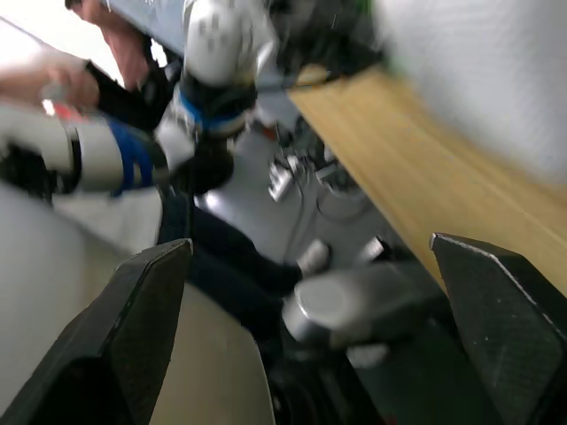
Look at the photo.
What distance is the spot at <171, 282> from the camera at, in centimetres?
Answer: It's roughly 8.6 cm from the lens.
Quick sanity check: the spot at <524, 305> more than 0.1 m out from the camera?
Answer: No
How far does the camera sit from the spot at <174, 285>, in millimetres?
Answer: The depth is 87 mm.
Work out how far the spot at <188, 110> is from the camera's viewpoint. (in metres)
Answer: The camera is 0.320 m from the spot at <188, 110>.
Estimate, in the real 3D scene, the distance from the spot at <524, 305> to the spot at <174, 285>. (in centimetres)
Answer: It's about 7.6 cm.
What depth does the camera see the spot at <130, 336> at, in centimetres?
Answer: About 6.5 cm from the camera.
